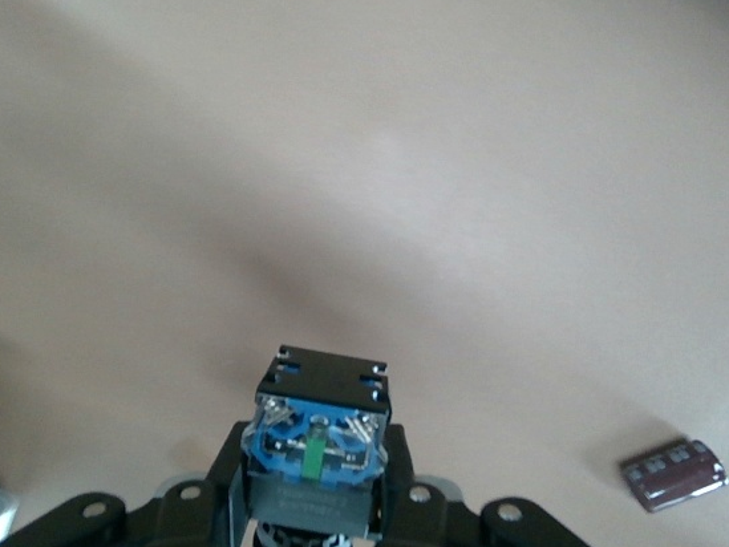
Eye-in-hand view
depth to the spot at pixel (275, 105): 33 cm
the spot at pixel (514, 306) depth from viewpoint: 34 cm
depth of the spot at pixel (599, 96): 32 cm
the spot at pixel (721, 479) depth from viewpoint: 33 cm
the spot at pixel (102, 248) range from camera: 34 cm
